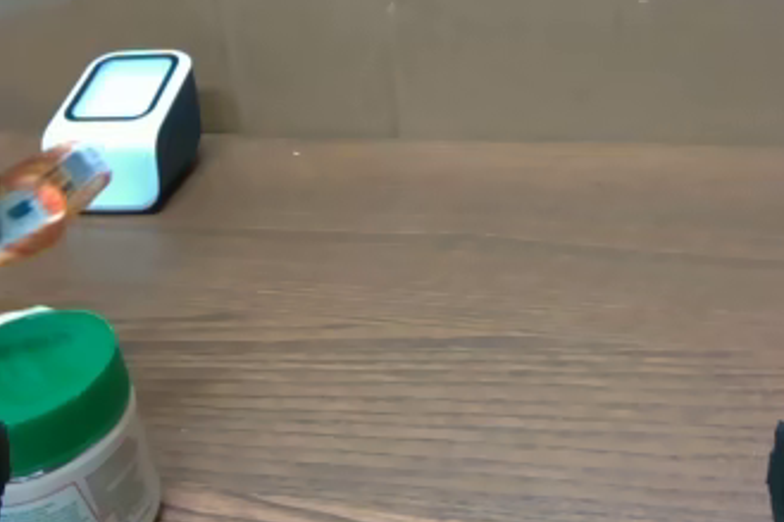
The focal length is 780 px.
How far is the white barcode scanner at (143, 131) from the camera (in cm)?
57.0
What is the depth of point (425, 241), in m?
0.500
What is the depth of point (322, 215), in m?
0.545
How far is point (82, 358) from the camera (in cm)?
27.8
